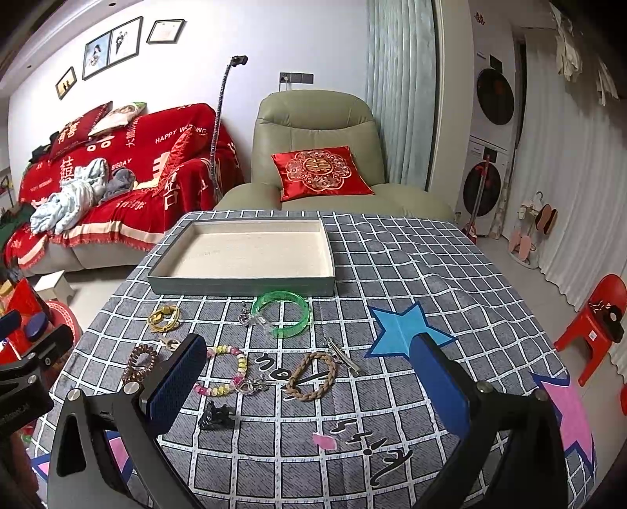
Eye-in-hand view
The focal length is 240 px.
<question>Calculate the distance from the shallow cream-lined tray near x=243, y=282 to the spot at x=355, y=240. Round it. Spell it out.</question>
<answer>ten inches</answer>
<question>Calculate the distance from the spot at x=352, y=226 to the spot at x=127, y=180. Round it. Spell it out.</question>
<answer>sixty inches</answer>
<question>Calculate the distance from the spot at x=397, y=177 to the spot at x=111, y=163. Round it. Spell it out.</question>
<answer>seventy-eight inches</answer>
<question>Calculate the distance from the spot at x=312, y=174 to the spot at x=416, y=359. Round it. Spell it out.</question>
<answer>forty-one inches</answer>
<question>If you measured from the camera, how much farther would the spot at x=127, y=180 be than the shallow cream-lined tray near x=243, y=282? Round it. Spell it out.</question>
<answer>thirty-four inches</answer>
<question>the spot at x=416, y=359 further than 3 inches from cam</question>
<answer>yes</answer>
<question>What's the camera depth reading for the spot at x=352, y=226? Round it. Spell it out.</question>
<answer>twenty-one inches</answer>
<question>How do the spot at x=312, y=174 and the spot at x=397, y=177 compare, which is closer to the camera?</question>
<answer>the spot at x=312, y=174</answer>
